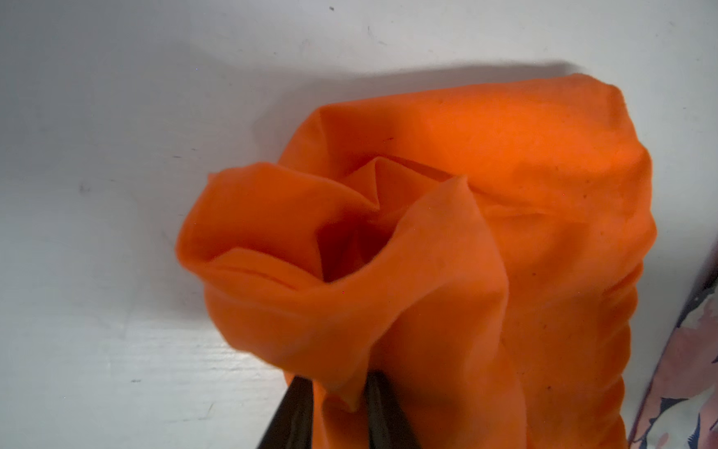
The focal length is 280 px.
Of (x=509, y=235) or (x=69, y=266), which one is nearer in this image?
(x=69, y=266)

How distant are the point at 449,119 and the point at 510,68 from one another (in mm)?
44

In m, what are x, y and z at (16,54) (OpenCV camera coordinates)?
(-0.105, -0.049, 0.079)

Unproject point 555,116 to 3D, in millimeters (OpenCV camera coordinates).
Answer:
(94, -48, 139)

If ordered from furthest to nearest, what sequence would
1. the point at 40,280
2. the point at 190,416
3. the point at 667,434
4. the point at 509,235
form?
the point at 667,434 → the point at 509,235 → the point at 190,416 → the point at 40,280

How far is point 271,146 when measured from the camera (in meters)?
0.107

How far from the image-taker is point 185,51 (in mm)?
93

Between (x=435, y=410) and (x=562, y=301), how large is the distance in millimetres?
119

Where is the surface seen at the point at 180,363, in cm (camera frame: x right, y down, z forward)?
(-7.4, 5.4, 11.0)

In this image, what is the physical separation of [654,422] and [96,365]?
1.248ft

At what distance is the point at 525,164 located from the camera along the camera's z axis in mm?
140

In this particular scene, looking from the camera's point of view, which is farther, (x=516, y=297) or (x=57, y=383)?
(x=516, y=297)

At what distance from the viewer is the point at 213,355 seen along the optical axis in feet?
0.373

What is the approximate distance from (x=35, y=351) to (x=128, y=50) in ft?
0.345

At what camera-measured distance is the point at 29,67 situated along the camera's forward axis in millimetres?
80

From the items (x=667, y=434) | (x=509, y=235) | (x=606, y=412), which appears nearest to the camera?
(x=509, y=235)

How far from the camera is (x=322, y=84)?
10.9 centimetres

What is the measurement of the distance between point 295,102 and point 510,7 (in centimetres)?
10.7

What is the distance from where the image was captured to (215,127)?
100 millimetres

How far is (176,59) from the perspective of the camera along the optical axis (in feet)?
0.304

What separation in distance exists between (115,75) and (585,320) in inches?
10.10

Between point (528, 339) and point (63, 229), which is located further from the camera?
point (528, 339)

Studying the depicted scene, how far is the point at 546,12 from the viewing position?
0.451ft
